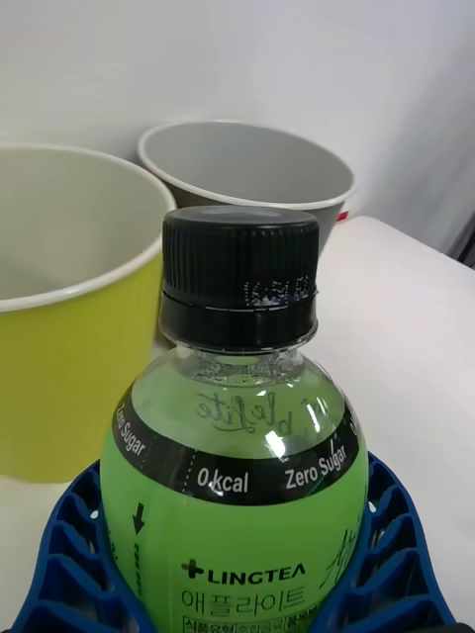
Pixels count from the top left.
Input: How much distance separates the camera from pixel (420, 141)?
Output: 81.3 centimeters
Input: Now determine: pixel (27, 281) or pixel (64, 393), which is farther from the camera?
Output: pixel (27, 281)
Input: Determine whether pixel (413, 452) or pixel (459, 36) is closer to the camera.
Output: pixel (413, 452)
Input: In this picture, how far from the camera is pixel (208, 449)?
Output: 8.5 centimeters
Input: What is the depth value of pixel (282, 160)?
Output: 45.2 centimeters
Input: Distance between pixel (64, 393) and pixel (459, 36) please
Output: 85.7 centimeters
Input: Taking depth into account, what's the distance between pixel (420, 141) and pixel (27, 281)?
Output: 81.2 centimeters
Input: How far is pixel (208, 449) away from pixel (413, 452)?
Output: 40.1 centimeters
